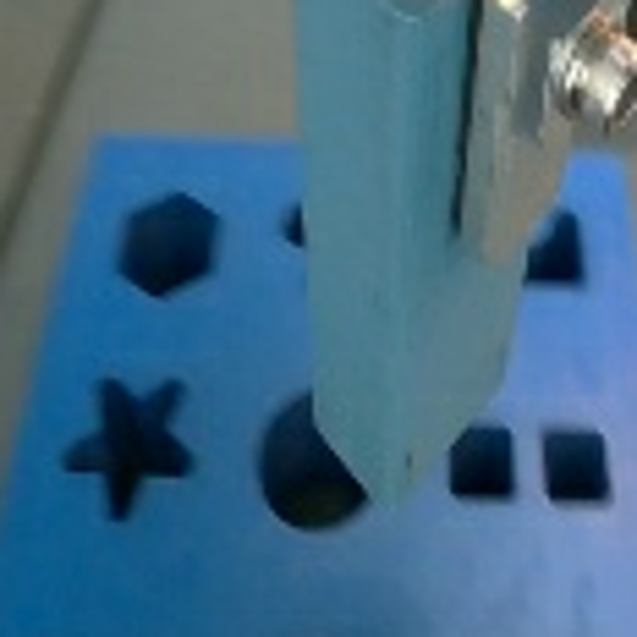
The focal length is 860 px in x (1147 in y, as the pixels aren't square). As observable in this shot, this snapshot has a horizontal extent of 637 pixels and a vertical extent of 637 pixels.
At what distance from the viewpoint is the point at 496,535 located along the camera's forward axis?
280mm

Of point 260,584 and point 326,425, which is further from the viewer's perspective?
point 260,584

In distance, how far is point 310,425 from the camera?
0.321 m

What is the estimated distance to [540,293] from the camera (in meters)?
0.325

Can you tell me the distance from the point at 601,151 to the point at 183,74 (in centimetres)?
22.3

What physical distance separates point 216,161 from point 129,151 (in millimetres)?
39

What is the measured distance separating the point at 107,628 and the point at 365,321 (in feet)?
0.496

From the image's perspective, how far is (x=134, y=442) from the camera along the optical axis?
31.7 cm

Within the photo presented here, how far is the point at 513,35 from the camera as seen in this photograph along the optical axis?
0.116 m

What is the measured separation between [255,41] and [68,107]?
0.340 ft

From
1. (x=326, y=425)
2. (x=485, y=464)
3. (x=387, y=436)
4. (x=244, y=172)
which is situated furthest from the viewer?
(x=244, y=172)

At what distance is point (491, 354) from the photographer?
0.622 ft

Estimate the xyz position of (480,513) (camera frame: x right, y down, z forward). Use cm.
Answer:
(5.4, 4.9, 28.4)

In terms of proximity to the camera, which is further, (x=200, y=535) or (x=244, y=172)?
(x=244, y=172)

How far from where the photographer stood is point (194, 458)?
299 mm

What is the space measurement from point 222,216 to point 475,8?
236mm

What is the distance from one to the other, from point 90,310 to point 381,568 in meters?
0.135

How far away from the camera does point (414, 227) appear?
14.2 centimetres

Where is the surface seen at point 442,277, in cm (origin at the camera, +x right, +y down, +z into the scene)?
(2.3, -0.6, 15.6)

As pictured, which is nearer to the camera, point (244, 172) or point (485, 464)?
point (485, 464)

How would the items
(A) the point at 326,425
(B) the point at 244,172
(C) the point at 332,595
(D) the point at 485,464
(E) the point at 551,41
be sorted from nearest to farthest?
(E) the point at 551,41 < (A) the point at 326,425 < (C) the point at 332,595 < (D) the point at 485,464 < (B) the point at 244,172

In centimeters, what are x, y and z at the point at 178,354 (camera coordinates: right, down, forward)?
(-5.1, 1.0, 32.0)

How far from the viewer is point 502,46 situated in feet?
0.390
